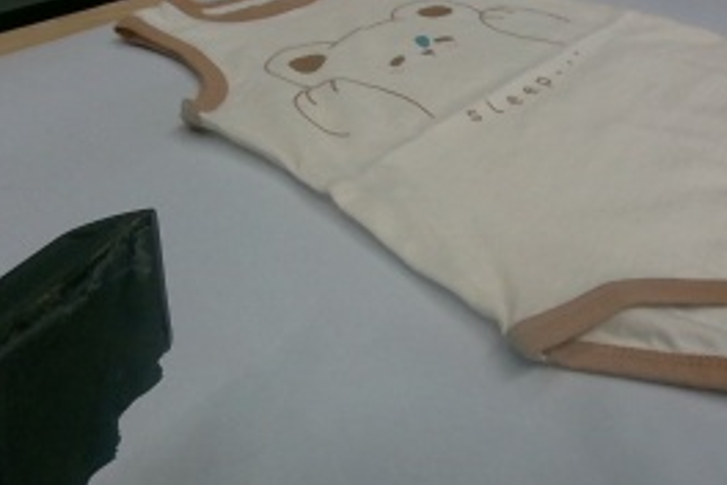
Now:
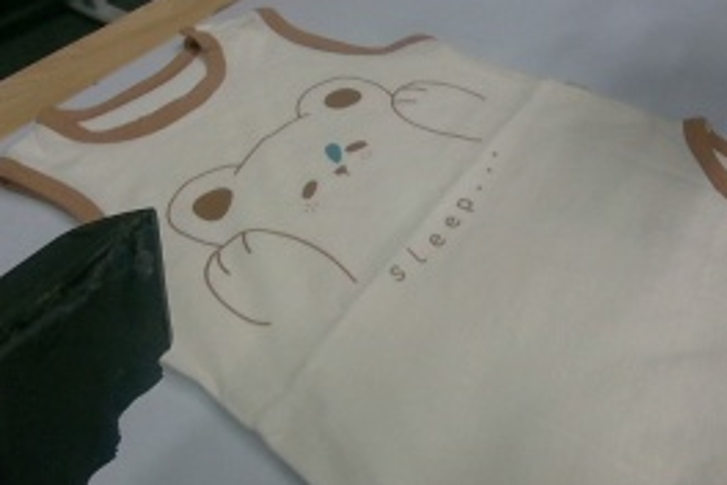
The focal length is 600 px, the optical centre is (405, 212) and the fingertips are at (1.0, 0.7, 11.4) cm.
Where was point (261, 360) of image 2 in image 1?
[337, 155]
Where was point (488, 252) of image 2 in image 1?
[564, 111]
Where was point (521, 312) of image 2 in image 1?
[594, 150]
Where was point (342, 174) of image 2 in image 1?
[429, 55]
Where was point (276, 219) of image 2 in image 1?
[364, 75]
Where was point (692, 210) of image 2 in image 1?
out of view
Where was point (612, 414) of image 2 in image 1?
[681, 222]
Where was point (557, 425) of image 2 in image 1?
[624, 223]
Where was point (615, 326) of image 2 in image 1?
[689, 166]
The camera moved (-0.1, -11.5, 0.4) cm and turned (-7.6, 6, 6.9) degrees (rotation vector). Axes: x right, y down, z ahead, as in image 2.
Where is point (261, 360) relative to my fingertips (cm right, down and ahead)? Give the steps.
Match in image 1: (337, 155)
Lens distortion: small
With the camera's turn undone = (337, 155) rotated by (7.6, -6, -6.9) degrees = (259, 84)
Disparity in y = 84 - 360 = -276 px
Pixels from centre = 84 - 212 = -128 px
Depth = (focal length * move down - pixels from centre * move ahead) / disparity = (600 * (-11.5) - (-128) * 0.4) / (-276) = (-6900 - (-51.2)) / (-276) = -6848.8 / (-276) = 24.8 cm
Right of the camera = (x - centre x) * depth / focal length = (261 - 405) * 24.8 / 600 = -6.0 cm
Down from the camera = (y - centre y) * depth / focal length = (360 - 212) * 24.8 / 600 = 6.1 cm
From the fingertips = (right, down, depth) - fingertips = (-6.0, 6.1, 24.8) - (1.0, 0.7, 11.4) = (-7.0, 5.4, 13.4) cm
Between the fingers? no
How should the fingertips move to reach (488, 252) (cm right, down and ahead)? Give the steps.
Match in image 1: (564, 111)
Lens distortion: small
With the camera's turn undone = (564, 111) rotated by (7.6, -6, -6.9) degrees = (484, 15)
Disparity in y = 15 - 252 = -237 px
Pixels from centre = 15 - 212 = -197 px
Depth = (focal length * move down - pixels from centre * move ahead) / disparity = (600 * (-11.5) - (-197) * 0.4) / (-237) = (-6900 - (-78.8)) / (-237) = -6821.2 / (-237) = 28.8 cm
Right of the camera = (x - centre x) * depth / focal length = (488 - 405) * 28.8 / 600 = 4.0 cm
Down from the camera = (y - centre y) * depth / focal length = (252 - 212) * 28.8 / 600 = 1.9 cm
From the fingertips = (right, down, depth) - fingertips = (4.0, 1.9, 28.8) - (1.0, 0.7, 11.4) = (3.0, 1.2, 17.4) cm
Between the fingers? no
